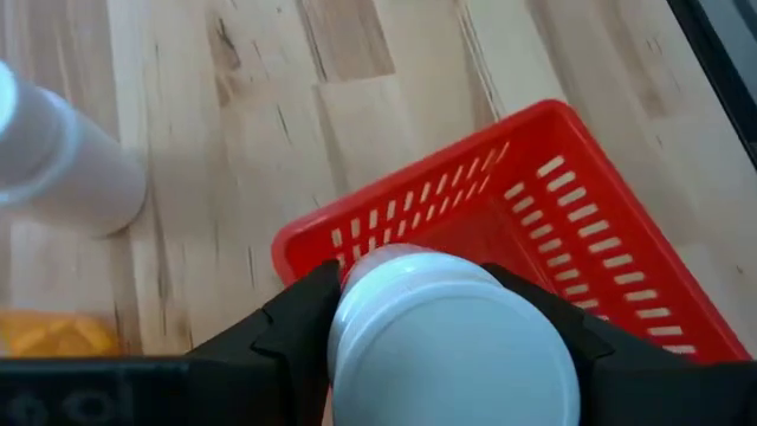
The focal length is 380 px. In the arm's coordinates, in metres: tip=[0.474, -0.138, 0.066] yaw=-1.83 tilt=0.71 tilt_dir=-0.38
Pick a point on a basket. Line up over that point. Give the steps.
Basket: pixel (516, 200)
Spot straight below the gripper: (391, 308)
Gap right in the picture ≈ 0.054 m
Gap up in the picture ≈ 0.046 m
Picture right, in the arm's axes = (cos(yaw), sin(yaw)) = (cos(-1.83), sin(-1.83)) = (-0.256, -0.967)
Picture up, in the arm's axes = (-sin(yaw), cos(yaw)) = (0.967, -0.256)
Move = gap right · picture right + gap up · picture up = 0.054 · (-0.256, -0.967) + 0.046 · (0.967, -0.256) = (0.031, -0.064) m
New position = tip + move = (0.474, -0.138) + (0.031, -0.064) = (0.505, -0.202) m
Distance to move = √(0.031² + (-0.064)²) = 0.071 m
Already lined up (within 0.02 m)? 0.071 ≥ 0.02, so no
